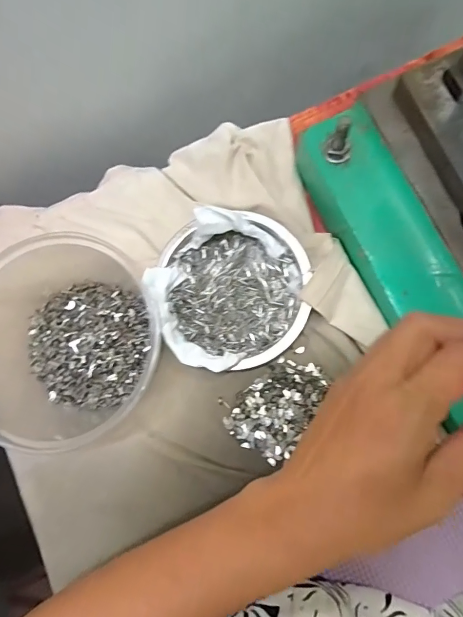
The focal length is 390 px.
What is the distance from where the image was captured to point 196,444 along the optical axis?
0.30 metres

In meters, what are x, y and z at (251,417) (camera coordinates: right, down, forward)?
(0.016, 0.083, 0.297)

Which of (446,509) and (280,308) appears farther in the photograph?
(280,308)

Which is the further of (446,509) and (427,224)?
(427,224)

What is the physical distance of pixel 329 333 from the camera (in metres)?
0.29

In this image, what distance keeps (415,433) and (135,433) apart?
211 mm

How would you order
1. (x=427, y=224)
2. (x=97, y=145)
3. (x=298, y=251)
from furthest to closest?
(x=97, y=145) → (x=298, y=251) → (x=427, y=224)

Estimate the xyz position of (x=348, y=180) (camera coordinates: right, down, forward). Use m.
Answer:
(0.084, -0.092, 0.277)

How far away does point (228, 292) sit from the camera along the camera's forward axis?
314mm

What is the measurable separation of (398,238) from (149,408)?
0.22 meters

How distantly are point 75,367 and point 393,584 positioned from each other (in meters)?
0.28

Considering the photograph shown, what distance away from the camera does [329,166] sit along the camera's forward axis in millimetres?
282

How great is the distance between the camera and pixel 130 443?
30.1 cm

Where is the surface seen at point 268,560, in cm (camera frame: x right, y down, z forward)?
(1.6, 11.4, 17.5)

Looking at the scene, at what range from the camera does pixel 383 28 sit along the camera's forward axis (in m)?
0.46

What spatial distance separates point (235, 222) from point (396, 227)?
116 millimetres

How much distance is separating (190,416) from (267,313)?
0.329 feet

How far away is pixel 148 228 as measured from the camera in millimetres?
342

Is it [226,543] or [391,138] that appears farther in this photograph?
[391,138]

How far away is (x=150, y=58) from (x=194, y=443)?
0.41 m

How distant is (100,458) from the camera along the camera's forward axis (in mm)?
307

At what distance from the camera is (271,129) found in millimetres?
333

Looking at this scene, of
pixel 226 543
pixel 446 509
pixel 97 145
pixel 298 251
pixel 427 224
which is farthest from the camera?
pixel 97 145
